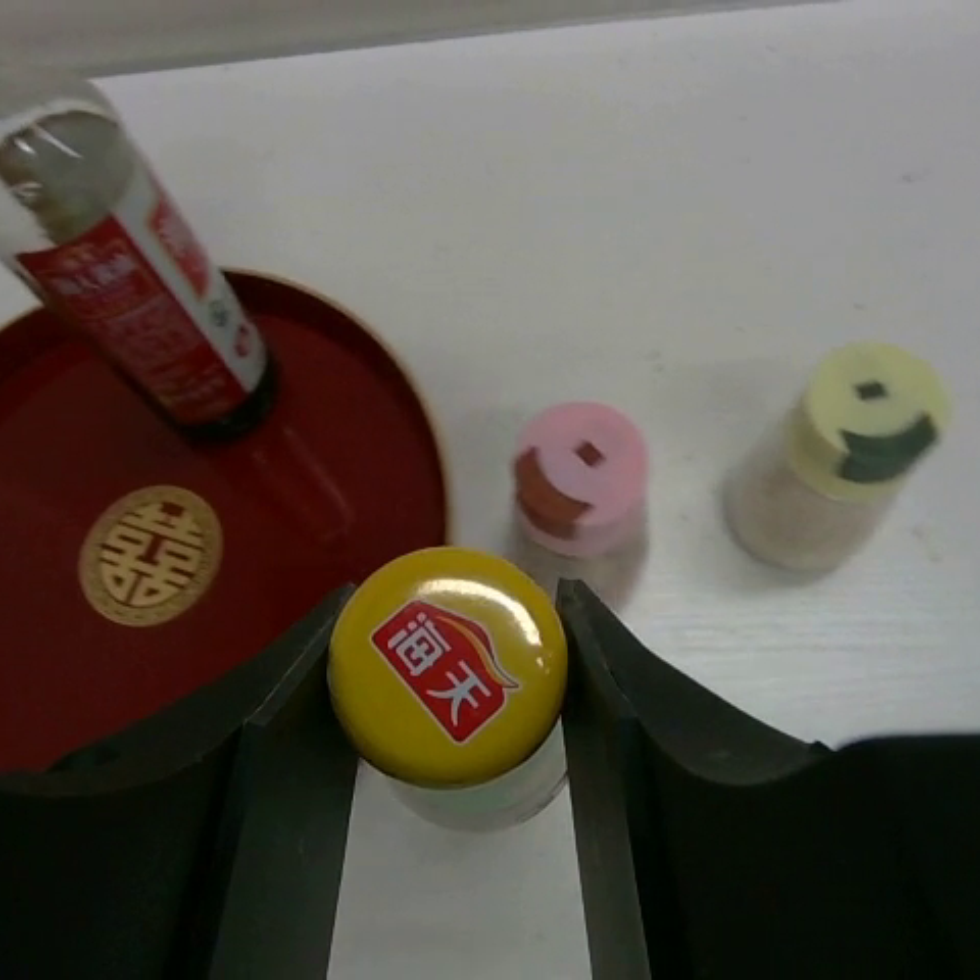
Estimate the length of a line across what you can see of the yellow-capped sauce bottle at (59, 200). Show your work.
Actual span ≈ 6.0 cm
Edges: (3, 259), (125, 133)
Span in pixels = √((125 − 3)² + (259 − 133)²) = 175 px
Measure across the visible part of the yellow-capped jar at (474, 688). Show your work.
Actual span ≈ 3.1 cm
Edges: (331, 686), (561, 690)
Span in pixels = √((561 − 331)² + (690 − 686)²) = 230 px
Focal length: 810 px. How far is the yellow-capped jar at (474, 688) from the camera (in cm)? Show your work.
Depth = focal length × actual span ÷ span in pixels = 810 × 3.1 ÷ 230 = 10.9 cm
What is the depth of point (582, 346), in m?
0.41
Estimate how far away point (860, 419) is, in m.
0.27
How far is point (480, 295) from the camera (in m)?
0.43
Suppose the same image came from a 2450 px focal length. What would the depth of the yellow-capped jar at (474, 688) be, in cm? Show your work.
Depth = focal length × actual span ÷ span in pixels = 2450 × 3.1 ÷ 230 = 33.0 cm
